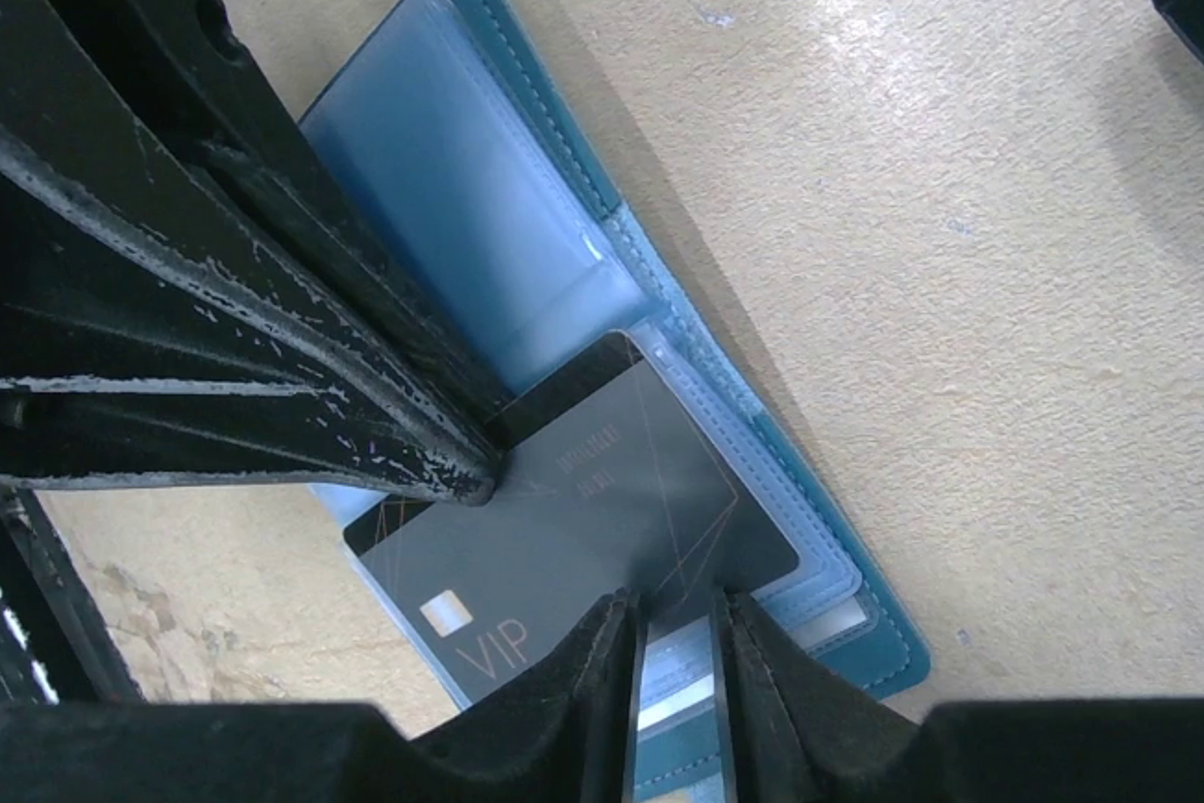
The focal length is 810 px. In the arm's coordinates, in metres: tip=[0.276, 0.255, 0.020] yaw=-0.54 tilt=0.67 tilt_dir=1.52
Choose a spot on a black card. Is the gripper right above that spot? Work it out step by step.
Black card: pixel (624, 507)
Going straight down, the gripper lands at: (689, 616)
Offset right in the image: about -0.011 m
Offset up in the image: about 0.021 m
Image right, in the arm's axes = (cos(yaw), sin(yaw)) = (cos(-0.54), sin(-0.54)) = (0.858, -0.514)
Image up, in the arm's axes = (-sin(yaw), cos(yaw)) = (0.514, 0.858)
Move = offset right * image right + offset up * image up = -0.011 * (0.858, -0.514) + 0.021 * (0.514, 0.858) = (0.001, 0.024) m
New position = tip + move = (0.276, 0.255) + (0.001, 0.024) = (0.277, 0.279) m
Distance to move = sqrt(0.001^2 + 0.024^2) = 0.024 m
Lined up (within 0.02 m)? 0.024 >= 0.02, so no
